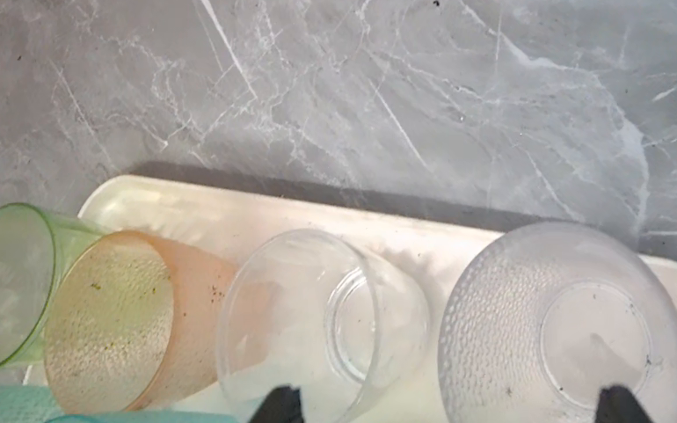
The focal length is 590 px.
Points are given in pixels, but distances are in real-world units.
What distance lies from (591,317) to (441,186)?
0.147m

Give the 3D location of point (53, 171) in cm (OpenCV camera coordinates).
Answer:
(-19.2, -3.2, 46.4)

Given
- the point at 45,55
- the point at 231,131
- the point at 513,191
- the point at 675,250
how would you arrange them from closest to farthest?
1. the point at 675,250
2. the point at 513,191
3. the point at 231,131
4. the point at 45,55

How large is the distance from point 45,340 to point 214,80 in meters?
0.167

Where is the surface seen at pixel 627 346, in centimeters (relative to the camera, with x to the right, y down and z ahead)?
(8.5, 3.7, 17.3)

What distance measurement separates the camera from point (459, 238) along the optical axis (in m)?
0.302

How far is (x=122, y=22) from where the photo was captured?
1.515ft

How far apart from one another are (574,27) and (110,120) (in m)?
0.321

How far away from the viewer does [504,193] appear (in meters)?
0.300

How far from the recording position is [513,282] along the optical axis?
19.1cm

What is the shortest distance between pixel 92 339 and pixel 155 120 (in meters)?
0.165

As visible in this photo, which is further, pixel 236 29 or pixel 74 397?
pixel 236 29

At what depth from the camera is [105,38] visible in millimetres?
467

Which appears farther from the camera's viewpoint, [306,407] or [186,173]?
[186,173]

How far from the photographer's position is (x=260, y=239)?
0.364m

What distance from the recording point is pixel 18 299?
33.3 centimetres

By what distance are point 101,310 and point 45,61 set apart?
268 millimetres

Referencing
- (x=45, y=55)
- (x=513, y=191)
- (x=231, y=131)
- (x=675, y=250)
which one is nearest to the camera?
(x=675, y=250)

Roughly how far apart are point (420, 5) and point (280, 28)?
0.099 metres

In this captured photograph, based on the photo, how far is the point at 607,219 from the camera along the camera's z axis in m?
0.273

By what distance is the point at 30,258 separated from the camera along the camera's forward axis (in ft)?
1.094

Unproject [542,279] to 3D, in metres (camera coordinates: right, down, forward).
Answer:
(0.065, 0.020, 0.187)
